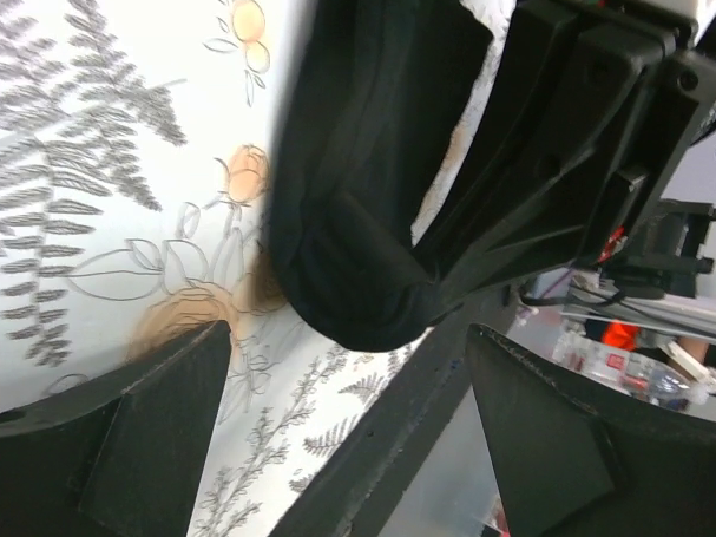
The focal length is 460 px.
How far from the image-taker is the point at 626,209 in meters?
0.183

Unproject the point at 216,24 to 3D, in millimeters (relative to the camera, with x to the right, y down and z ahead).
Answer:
(-38, -66, 125)

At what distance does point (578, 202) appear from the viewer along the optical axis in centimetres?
18.4

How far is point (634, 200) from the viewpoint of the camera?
182mm

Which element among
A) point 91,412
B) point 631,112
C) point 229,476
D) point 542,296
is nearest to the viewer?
point 91,412

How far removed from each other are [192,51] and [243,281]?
0.071 m

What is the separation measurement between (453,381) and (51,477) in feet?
1.117

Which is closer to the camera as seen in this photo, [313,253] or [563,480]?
[563,480]

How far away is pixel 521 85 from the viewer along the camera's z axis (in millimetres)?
165

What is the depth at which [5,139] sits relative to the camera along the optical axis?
0.091m

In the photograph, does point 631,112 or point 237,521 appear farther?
point 237,521

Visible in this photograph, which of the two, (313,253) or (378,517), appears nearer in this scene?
(313,253)

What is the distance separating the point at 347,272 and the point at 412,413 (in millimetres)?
193

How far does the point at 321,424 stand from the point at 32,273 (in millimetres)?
150

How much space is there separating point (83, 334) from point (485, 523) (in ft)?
2.341

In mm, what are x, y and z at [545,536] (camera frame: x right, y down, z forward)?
(37, 53, 90)

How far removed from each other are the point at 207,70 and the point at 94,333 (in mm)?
76

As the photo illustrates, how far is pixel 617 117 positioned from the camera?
15.2 centimetres

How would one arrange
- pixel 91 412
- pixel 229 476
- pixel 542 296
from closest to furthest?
pixel 91 412
pixel 229 476
pixel 542 296

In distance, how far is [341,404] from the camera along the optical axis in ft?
0.756

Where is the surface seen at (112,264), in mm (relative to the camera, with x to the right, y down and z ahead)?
(-62, -1, 116)

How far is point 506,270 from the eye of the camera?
20.9cm

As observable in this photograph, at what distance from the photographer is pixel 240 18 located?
13.1 centimetres
